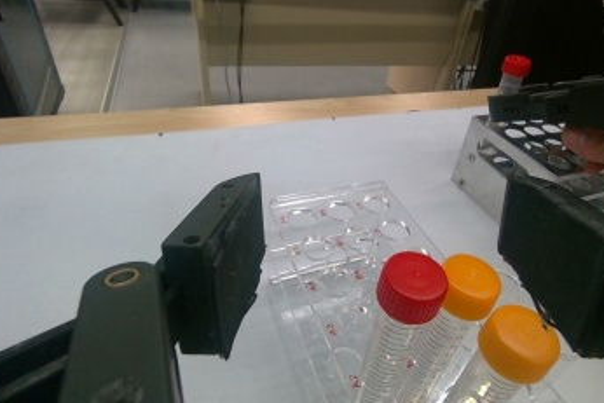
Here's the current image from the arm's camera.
[INFO] gripper opening for the red cap near <412, 285>: 2 cm.
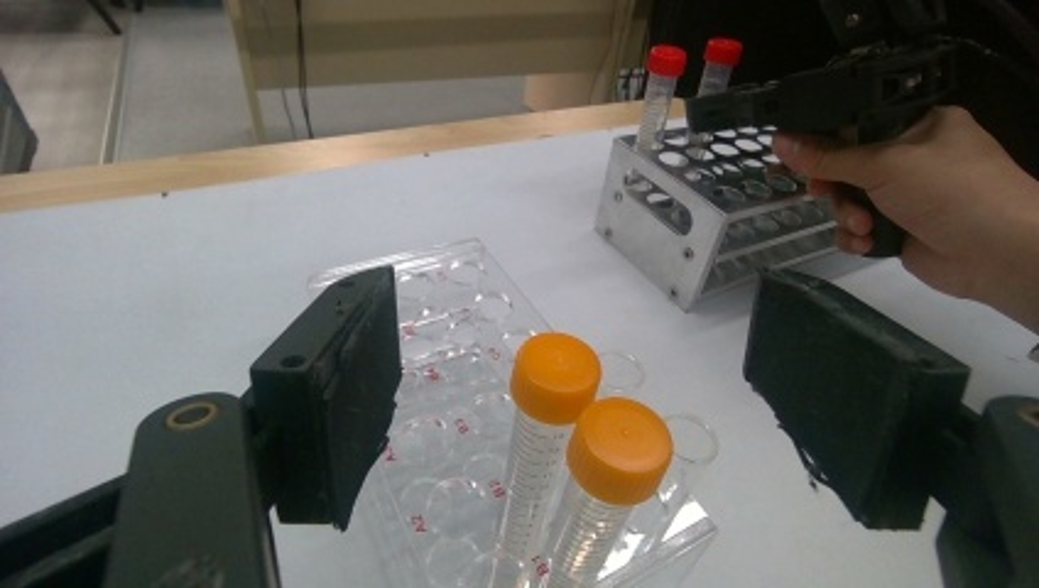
[INFO] gripper opening for the orange cap near <618, 449>: 2 cm.
